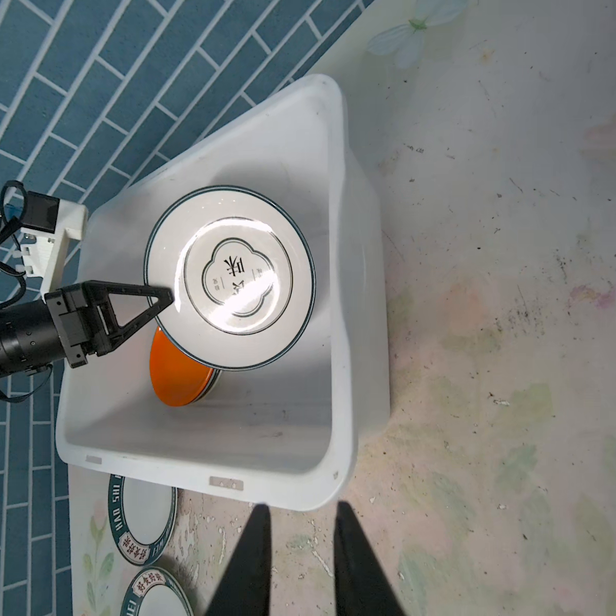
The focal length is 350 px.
### As pictured, is the orange plate @ column 183, row 379 to the right or the left of the gripper fingers?
Left

### Would a straight-line move of 150 millimeters from the gripper's fingertips be too short to reach the white plastic bin @ column 255, row 414? Reply YES or NO.
YES

